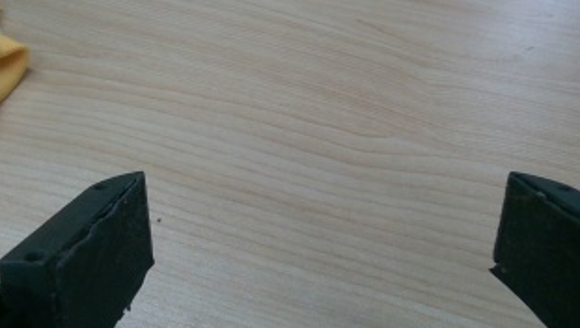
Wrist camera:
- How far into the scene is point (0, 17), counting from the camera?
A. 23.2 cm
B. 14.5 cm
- A
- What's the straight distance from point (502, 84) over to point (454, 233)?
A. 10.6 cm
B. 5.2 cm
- A
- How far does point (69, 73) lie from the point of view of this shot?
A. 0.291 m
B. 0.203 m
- B
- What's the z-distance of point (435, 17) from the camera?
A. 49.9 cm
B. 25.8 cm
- B
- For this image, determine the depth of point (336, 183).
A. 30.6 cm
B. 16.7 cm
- B
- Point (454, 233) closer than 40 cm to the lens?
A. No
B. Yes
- B
